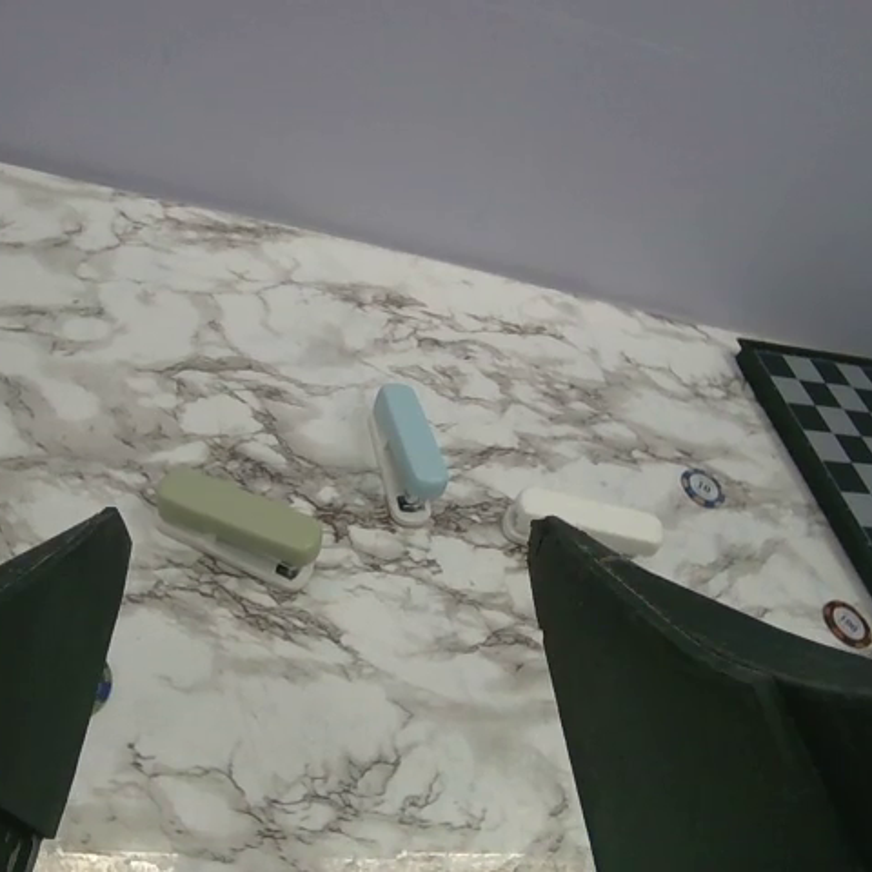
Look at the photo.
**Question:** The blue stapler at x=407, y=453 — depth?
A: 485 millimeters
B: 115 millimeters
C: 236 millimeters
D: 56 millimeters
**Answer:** A

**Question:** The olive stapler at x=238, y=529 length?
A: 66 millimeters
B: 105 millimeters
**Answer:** B

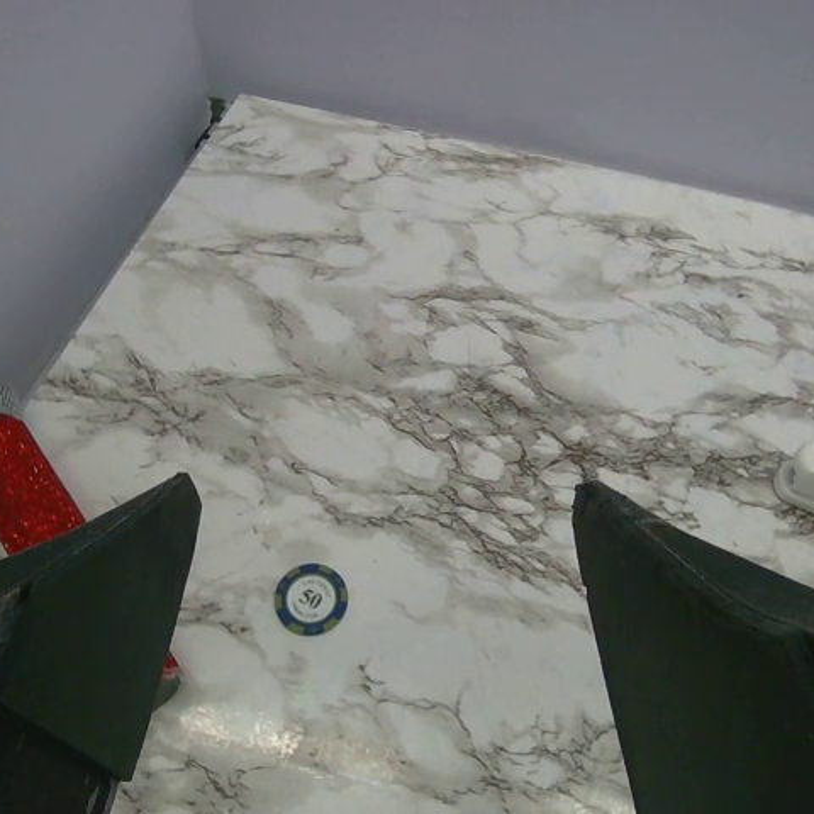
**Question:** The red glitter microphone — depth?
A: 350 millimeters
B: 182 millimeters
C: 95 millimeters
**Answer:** A

